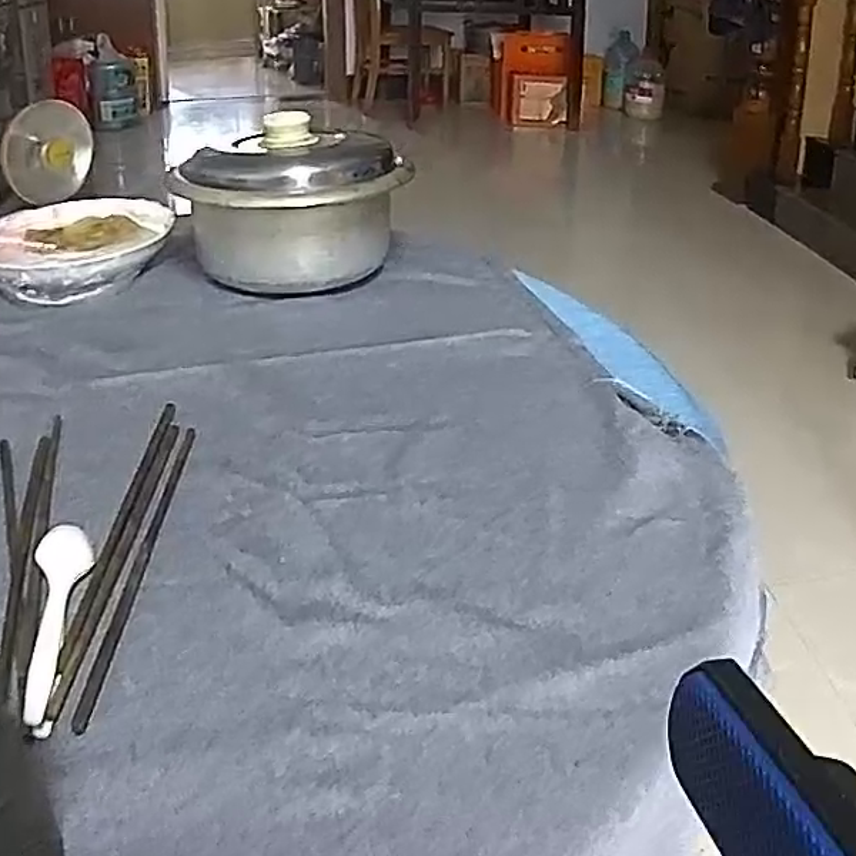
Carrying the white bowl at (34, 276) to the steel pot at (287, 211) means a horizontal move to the right in the frame.
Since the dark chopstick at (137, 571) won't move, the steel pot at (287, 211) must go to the left in the image to meet it.
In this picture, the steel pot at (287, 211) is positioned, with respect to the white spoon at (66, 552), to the right.
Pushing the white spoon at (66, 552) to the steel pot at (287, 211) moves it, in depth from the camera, farther
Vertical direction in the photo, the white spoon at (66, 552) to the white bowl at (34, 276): up.
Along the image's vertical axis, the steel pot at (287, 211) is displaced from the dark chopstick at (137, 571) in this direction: up.
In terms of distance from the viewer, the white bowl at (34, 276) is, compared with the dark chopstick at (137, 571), farther.
